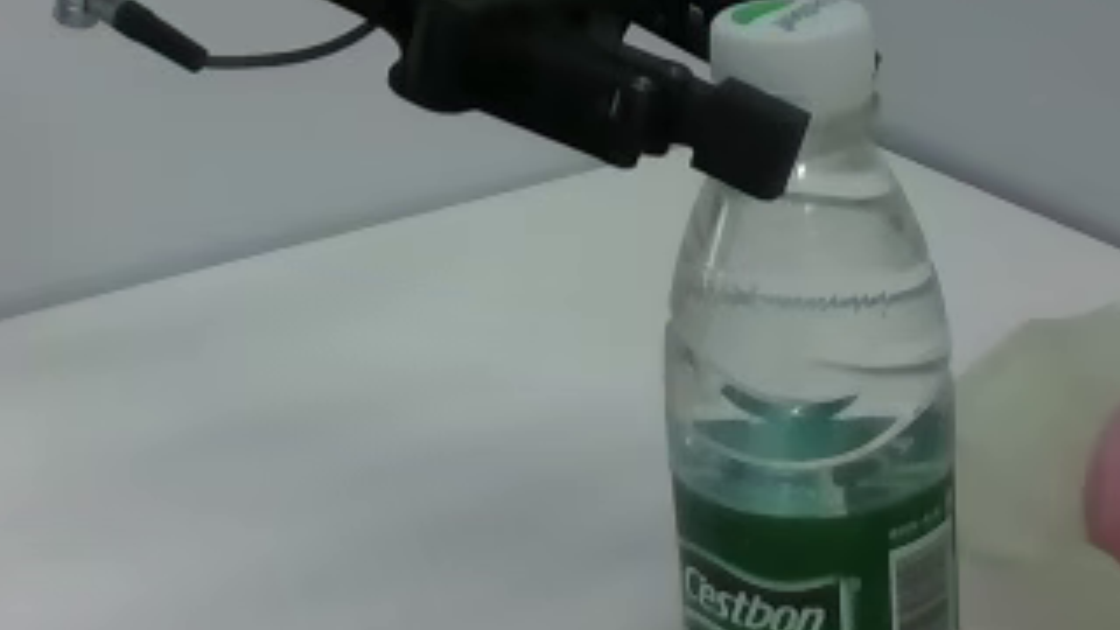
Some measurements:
If each were laid down on its own shelf, which would need the shorter shelf, the white cap seen at (792, 47) or the bottle seen at (806, 390)?
=> The white cap
Is the arm less likely to bump nearby things while moving the white cap seen at (792, 47) than while moving the bottle seen at (806, 390)?
=> Yes
Which half, top or bottom, does the white cap seen at (792, 47) occupy after the frame is given a three-quarter turn anticlockwise?
=> Bottom
